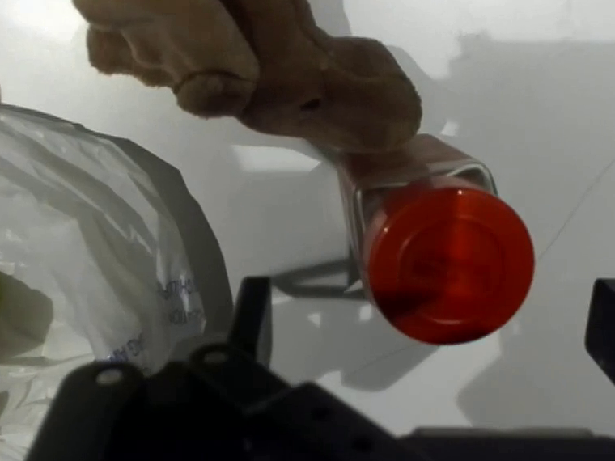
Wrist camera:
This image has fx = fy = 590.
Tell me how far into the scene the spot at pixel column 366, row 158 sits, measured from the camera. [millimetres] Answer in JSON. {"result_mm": 206}
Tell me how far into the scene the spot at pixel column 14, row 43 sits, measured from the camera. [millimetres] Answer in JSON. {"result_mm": 239}
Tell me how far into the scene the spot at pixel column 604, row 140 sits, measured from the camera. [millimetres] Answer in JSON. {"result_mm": 249}
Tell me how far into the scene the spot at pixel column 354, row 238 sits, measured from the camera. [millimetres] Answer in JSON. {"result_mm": 191}
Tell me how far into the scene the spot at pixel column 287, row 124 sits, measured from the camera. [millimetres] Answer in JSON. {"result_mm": 205}
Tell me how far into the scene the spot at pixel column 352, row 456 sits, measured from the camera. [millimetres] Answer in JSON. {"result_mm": 83}
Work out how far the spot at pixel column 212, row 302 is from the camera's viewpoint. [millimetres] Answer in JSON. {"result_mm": 261}
